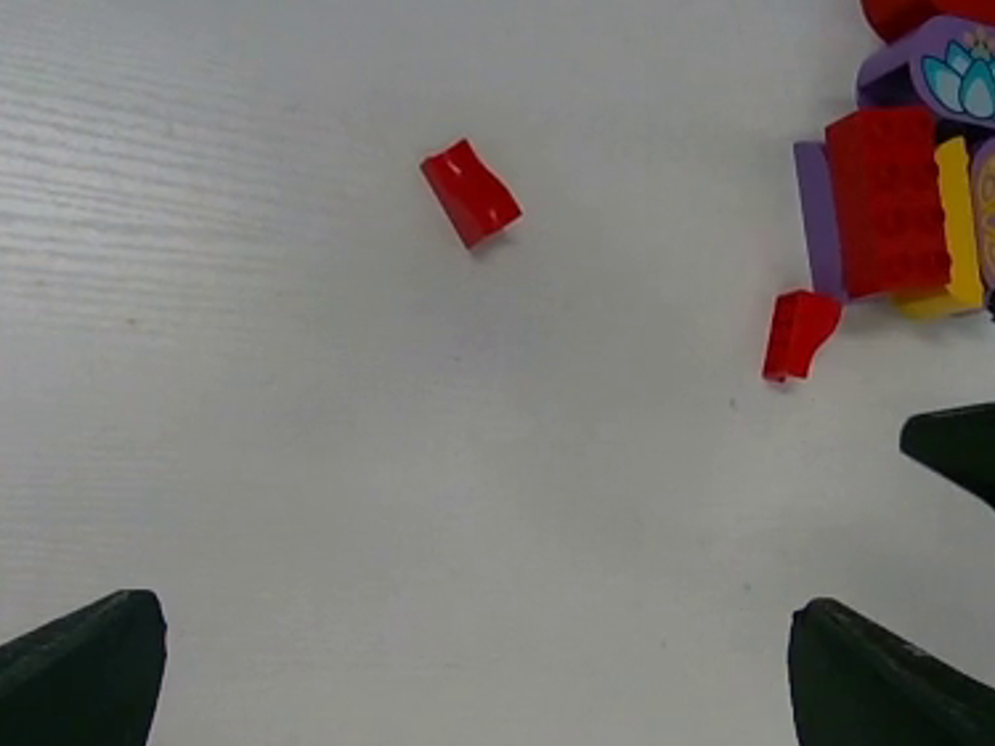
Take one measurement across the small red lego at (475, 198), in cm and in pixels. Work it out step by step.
True size ≈ 3.1 cm
Endpoints: (447, 149), (495, 232)
Size in pixels = √((495 − 447)² + (232 − 149)²) = 96 px
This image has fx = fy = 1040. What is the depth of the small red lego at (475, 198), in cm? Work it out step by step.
Distance from the camera = focal length × true size / size in pixels = 1040 × 3.1 / 96 = 33.6 cm
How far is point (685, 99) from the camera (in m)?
0.373
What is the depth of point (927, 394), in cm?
40.8
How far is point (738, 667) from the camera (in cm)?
37.9
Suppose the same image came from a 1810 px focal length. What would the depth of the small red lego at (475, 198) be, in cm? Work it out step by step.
Distance from the camera = focal length × true size / size in pixels = 1810 × 3.1 / 96 = 58.4 cm
